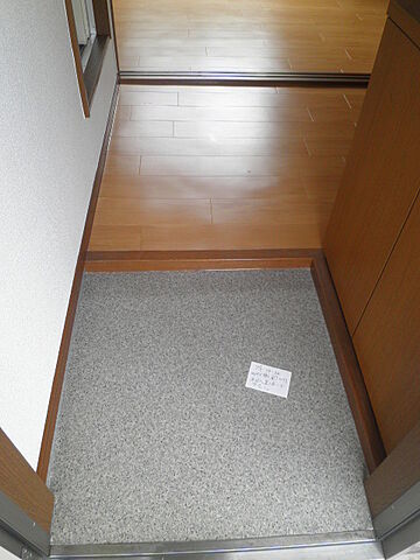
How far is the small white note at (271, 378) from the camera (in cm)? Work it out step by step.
Edges: (247, 374), (290, 385)
Real size ≈ 12.9 cm
Apparent size = √((290 − 247)² + (385 − 374)²) = 44 px
Focal length ≈ 420 px
Depth = focal length × real size ÷ apparent size = 420 × 12.9 ÷ 44 = 123.1 cm
